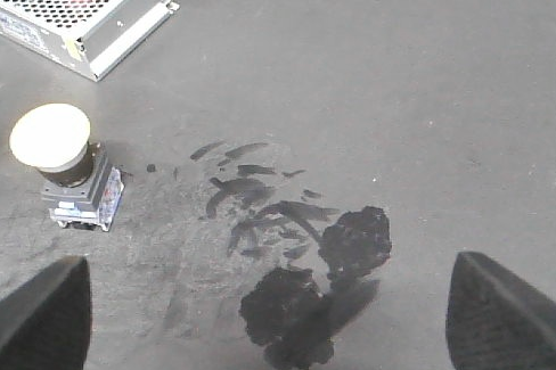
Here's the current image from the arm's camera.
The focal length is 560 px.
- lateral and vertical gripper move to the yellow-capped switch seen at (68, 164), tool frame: left 0.102 metres / down 0.037 metres
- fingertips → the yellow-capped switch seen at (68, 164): 0.200 metres
